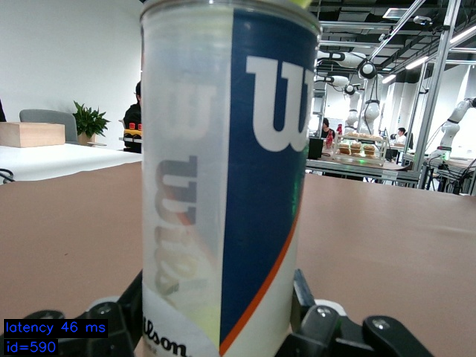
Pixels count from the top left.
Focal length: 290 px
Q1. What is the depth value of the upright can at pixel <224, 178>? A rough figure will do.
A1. 9cm, roughly.

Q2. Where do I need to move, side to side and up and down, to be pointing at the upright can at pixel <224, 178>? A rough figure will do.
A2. Jog 1cm right and 7cm up.

